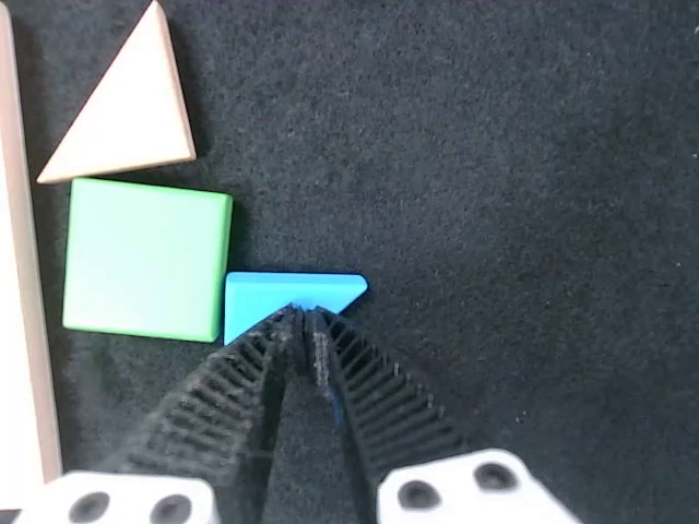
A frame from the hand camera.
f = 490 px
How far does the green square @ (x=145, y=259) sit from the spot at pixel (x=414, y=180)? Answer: Around 70 millimeters.
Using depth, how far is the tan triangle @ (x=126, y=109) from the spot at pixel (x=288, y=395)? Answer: ~83 millimeters
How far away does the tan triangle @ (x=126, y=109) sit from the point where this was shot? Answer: Estimated at 118 millimeters.
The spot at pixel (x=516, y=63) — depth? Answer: About 128 millimeters.
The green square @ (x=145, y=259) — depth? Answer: I'd say 118 millimeters.
